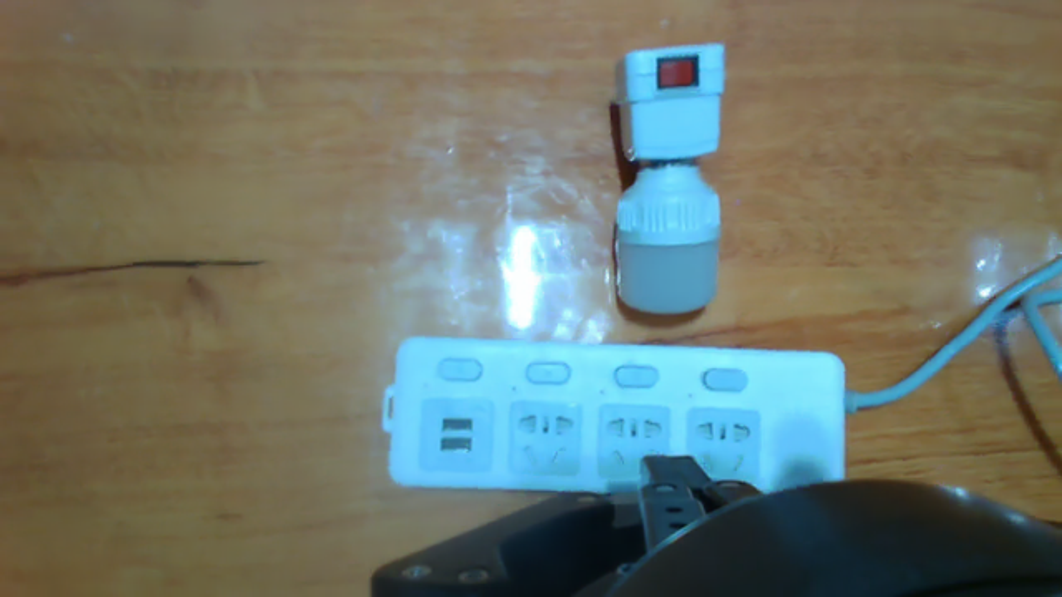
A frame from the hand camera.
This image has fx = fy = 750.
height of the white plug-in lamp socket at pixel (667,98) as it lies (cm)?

7.9 cm.

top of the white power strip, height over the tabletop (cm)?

3.4 cm.

